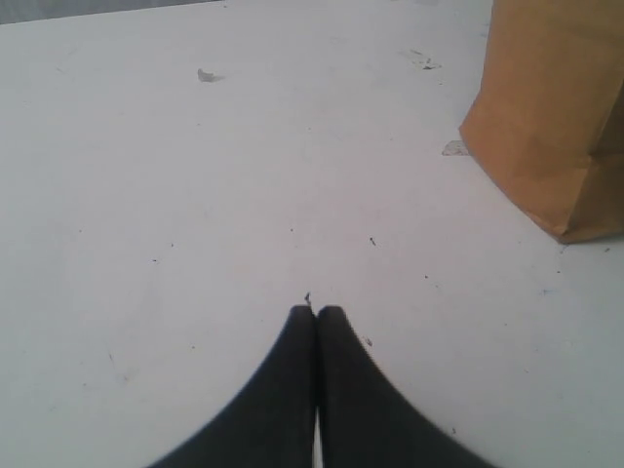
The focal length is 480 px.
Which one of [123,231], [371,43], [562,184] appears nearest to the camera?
[562,184]

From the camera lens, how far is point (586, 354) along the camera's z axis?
0.260 m

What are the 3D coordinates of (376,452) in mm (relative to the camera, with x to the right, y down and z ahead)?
(8, 31, 61)

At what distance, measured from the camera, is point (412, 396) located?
0.804 ft

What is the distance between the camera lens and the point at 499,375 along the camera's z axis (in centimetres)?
25.2

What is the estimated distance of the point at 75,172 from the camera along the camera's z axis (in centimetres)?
39.1

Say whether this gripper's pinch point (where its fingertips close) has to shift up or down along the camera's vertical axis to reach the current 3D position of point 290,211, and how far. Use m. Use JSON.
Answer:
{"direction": "up", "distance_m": 0.033}

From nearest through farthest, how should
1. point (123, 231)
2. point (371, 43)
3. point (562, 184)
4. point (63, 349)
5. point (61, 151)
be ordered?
point (63, 349) → point (562, 184) → point (123, 231) → point (61, 151) → point (371, 43)

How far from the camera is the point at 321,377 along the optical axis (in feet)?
0.294

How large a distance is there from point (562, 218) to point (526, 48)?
110 mm

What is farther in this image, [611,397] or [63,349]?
[63,349]

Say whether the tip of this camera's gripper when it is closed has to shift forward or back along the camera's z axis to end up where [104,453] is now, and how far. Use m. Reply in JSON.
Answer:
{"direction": "forward", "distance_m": 0.109}

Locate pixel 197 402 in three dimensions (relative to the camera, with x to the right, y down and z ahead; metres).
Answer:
(-0.058, 0.096, 0.246)

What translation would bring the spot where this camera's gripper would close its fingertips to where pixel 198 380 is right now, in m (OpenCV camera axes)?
(-0.061, 0.057, 0.135)

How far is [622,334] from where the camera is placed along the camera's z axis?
268 mm

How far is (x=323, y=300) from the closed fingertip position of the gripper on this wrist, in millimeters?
172

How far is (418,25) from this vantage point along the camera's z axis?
0.574 m

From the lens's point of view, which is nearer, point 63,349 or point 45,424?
point 45,424

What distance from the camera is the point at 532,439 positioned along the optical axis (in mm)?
228

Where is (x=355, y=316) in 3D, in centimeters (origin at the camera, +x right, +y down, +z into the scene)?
(2.6, 6.1, 28.1)

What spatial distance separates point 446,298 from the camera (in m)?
0.289

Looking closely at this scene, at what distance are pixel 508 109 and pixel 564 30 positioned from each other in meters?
0.069

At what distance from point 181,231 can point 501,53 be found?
241 mm

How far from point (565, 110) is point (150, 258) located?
0.268 meters

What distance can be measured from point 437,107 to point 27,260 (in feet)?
1.153

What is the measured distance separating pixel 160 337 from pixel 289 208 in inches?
5.00

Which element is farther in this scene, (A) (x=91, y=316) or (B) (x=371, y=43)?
(B) (x=371, y=43)
